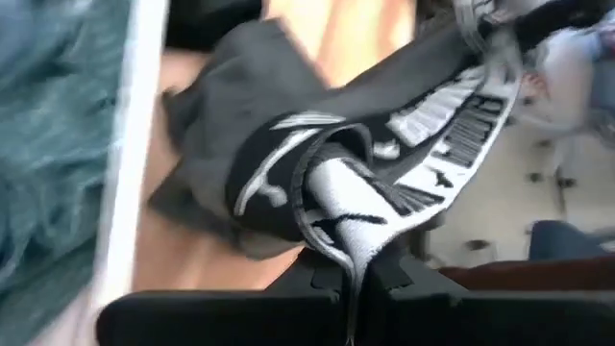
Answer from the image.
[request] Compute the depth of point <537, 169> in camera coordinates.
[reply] 1.965 m
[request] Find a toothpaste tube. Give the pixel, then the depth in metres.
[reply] Can't see any toothpaste tube
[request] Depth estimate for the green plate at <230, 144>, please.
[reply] No green plate visible
